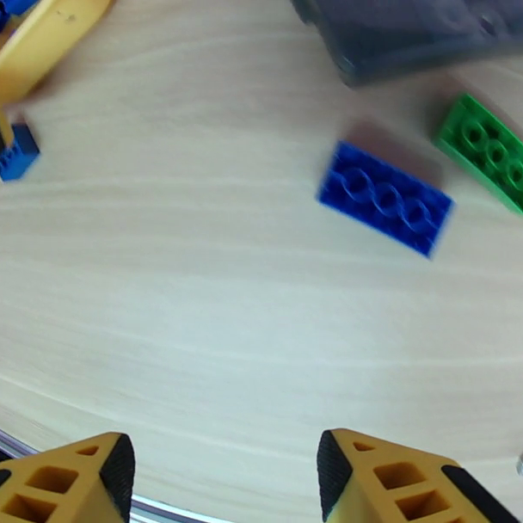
| gripper-frame in-plane fingertip move to the flat blue lego near [386, 198] (inches; positive means right and up) | (+3.0, +1.7) |
| end effector centering move for the green lego near [489, 153] (inches; use signs: + is right and up) | (+5.1, +3.0) |
| the green lego near [489, 153] offset from the fingertips along pointing direction (inches) | 3.4 |
